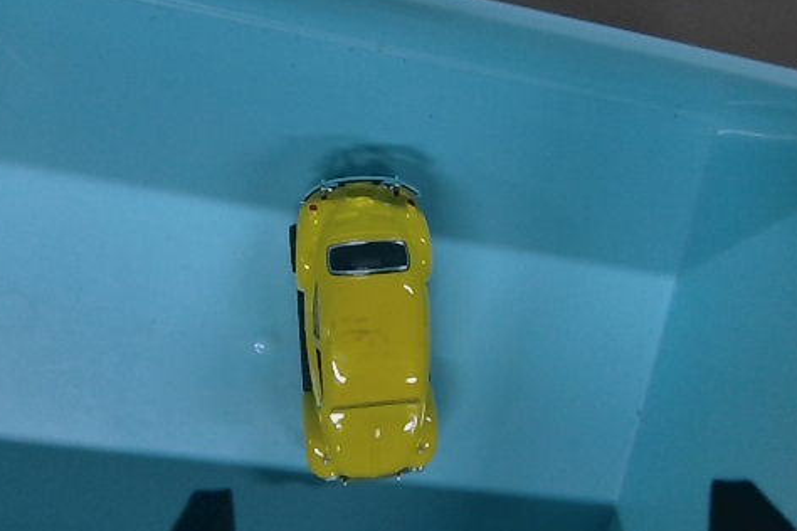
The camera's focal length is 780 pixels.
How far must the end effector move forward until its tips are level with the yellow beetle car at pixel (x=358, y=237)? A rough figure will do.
9 cm
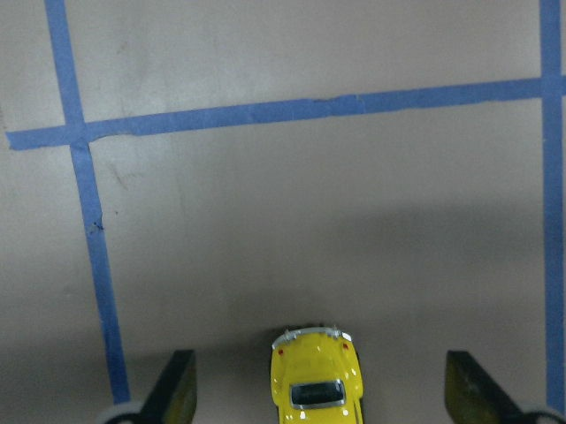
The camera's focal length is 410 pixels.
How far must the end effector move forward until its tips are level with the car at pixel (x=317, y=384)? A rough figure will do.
3 cm
